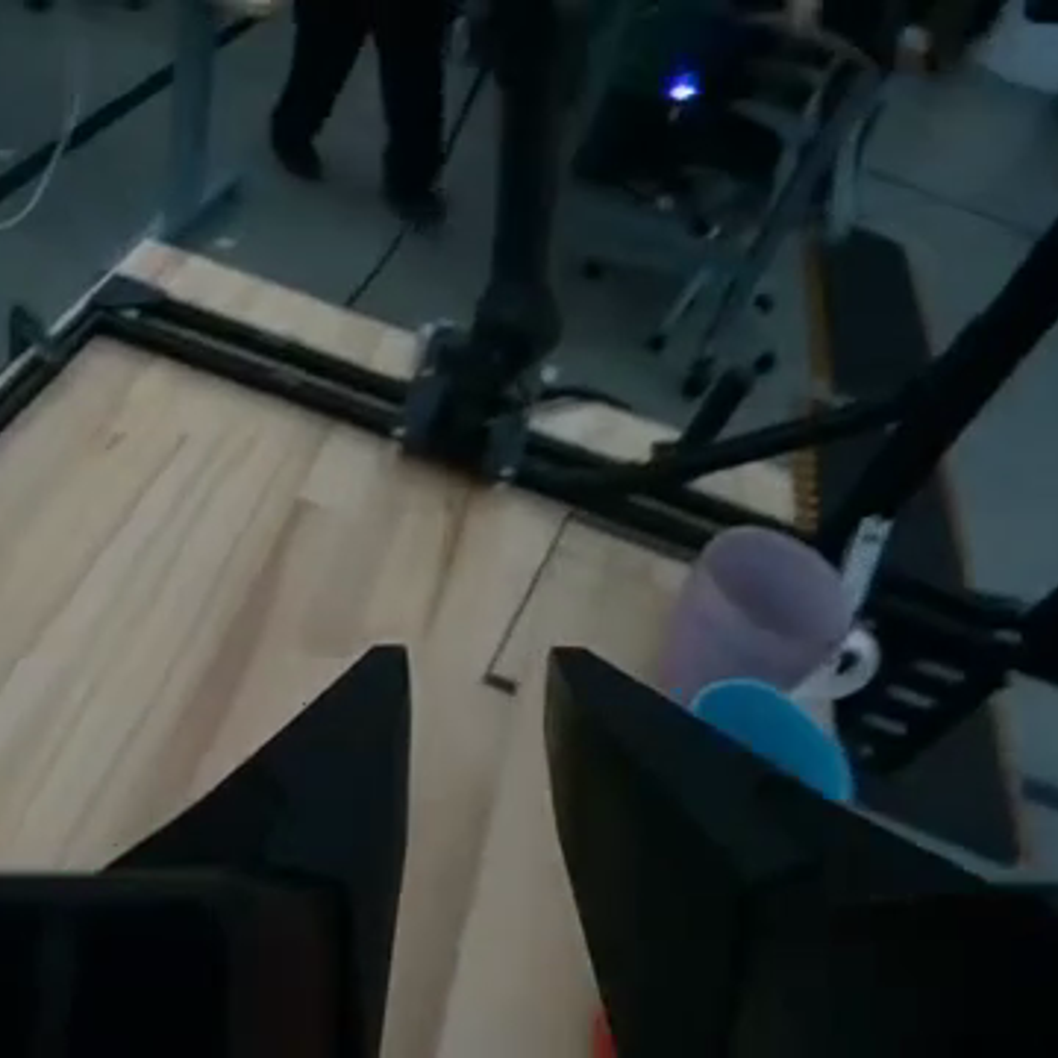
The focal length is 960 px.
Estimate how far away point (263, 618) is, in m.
0.725
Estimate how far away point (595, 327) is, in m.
2.949
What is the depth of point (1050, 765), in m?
2.195
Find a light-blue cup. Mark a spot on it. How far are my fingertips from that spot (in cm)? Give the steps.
Where the fingertips would meet: pixel (494, 704), depth ≈ 11.0 cm
Light-blue cup: pixel (742, 706), depth ≈ 45.1 cm
Ahead = object depth - fingertip depth = 45.1 - 11.0 = 34.1 cm
Right of the fingertips ≈ 14.9 cm
Down from the fingertips ≈ 6.1 cm
Straight-line distance = sqrt(ahead^2 + right^2 + down^2) = sqrt(34.1^2 + 14.9^2 + 6.1^2) = 37.7 cm
